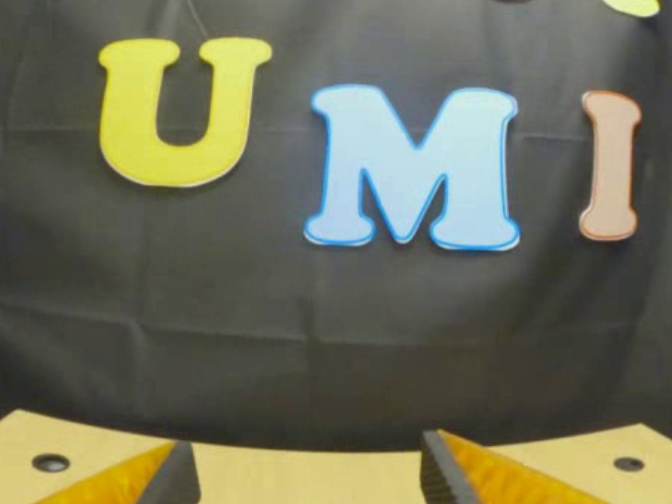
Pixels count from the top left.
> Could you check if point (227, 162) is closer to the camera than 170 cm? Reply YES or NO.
YES
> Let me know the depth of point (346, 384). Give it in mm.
Around 921 mm.
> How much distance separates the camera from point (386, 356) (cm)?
Point (386, 356) sits about 92.3 cm away.
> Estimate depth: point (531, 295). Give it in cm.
Approximately 91.6 cm.
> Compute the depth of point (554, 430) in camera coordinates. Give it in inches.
Somewhere near 36.5 in.
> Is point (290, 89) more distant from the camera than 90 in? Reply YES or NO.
NO
